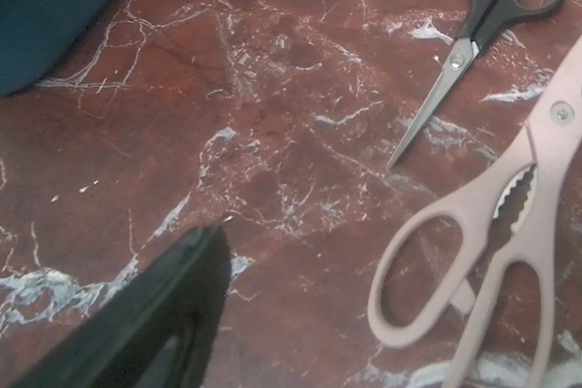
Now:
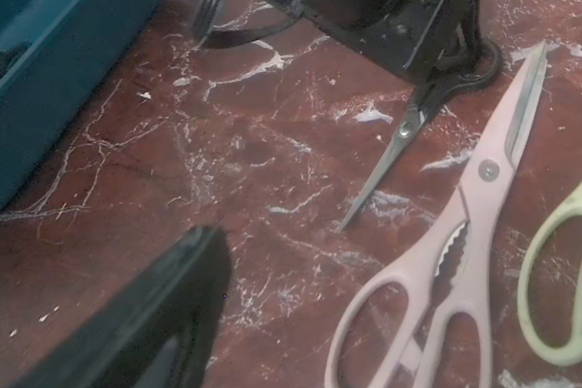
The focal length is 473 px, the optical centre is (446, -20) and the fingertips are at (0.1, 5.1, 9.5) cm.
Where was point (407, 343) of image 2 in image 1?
[459, 283]
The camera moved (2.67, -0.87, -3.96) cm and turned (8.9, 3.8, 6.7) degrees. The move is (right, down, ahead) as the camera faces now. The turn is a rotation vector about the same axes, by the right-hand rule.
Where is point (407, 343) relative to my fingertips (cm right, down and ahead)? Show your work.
Match in image 1: (459, 283)
Lens distortion: small
With the camera's turn undone = (459, 283) rotated by (-8.9, -3.8, -6.7) degrees = (472, 396)
Parallax in x = 472 - 407 = 65 px
Pixels from centre = 472 - 446 = 26 px
Depth = (focal length * move right - pixels from centre * move ahead) / parallax = (473 * 2.67 - 26 * (-3.96)) / 65 = (1262.91 - (-102.96)) / 65 = 1365.87 / 65 = 21.0 cm
Right of the camera ~ -1.7 cm
Down from the camera ~ 15.1 cm
From the fingertips = (right, down, depth) - fingertips = (-1.7, 15.1, 21.0) - (0.1, 5.1, 9.5) = (-1.8, 10.0, 11.5) cm
Between the fingers? no
